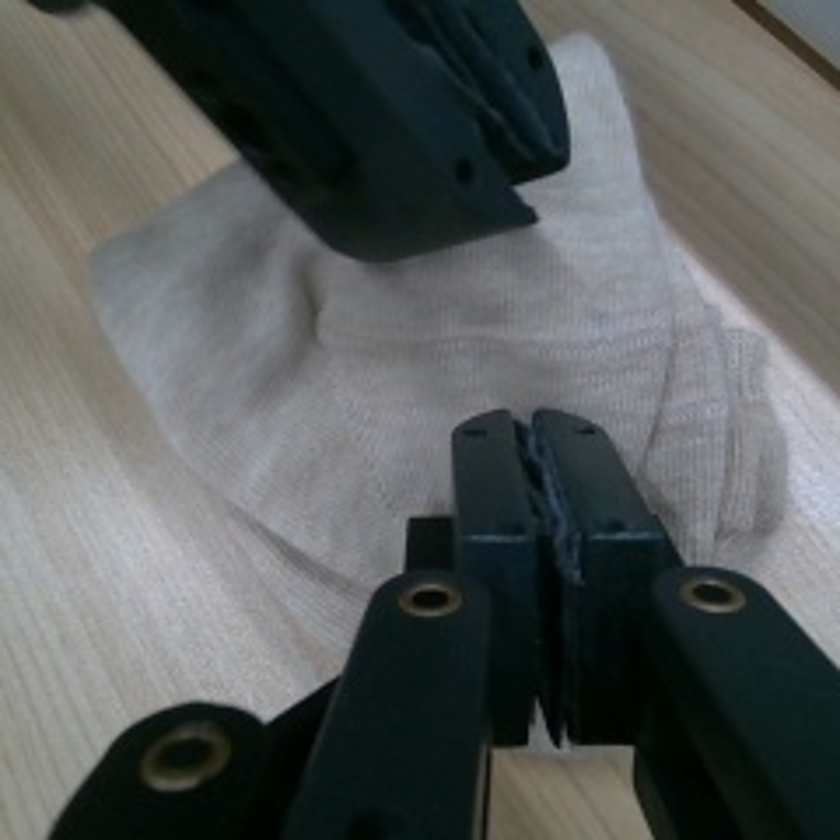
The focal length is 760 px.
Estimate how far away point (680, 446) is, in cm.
10.3
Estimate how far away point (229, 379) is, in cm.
11.6
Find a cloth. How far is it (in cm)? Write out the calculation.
Position in the image: (313, 358)
Endpoints: (198, 471), (690, 287)
Size in pixels = √((690 − 198)² + (471 − 287)²) = 525 px
True size ≈ 7.8 cm
Distance = focal length × true size / size in pixels = 760 × 7.8 / 525 = 11.3 cm
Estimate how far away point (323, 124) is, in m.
0.07
